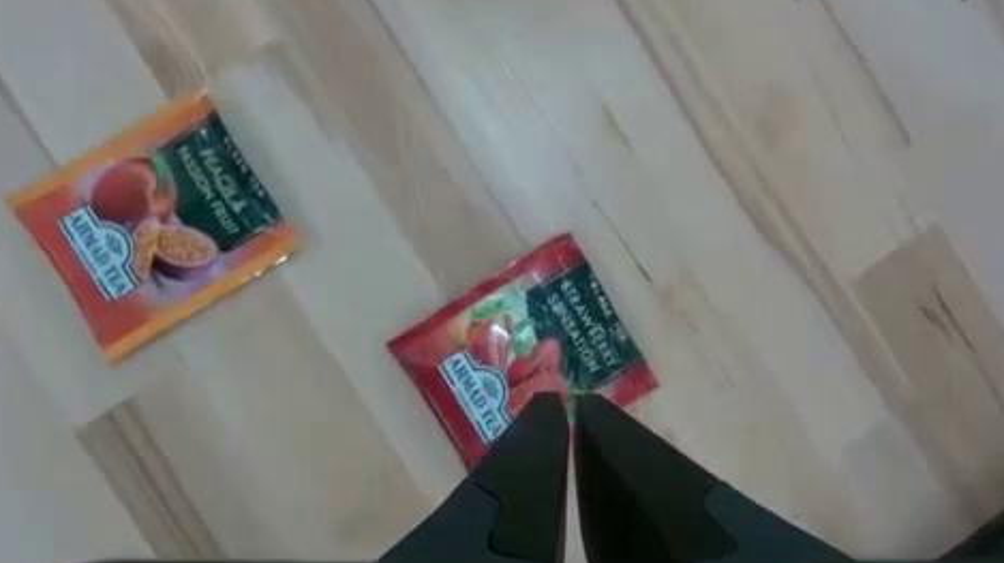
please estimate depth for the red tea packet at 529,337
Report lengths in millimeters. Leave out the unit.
248
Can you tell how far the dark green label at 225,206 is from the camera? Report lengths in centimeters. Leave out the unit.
23.8
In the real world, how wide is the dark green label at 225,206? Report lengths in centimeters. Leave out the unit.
2.9
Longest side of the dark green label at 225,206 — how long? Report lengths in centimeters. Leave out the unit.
4.1
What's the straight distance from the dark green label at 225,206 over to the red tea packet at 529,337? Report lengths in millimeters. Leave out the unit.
115
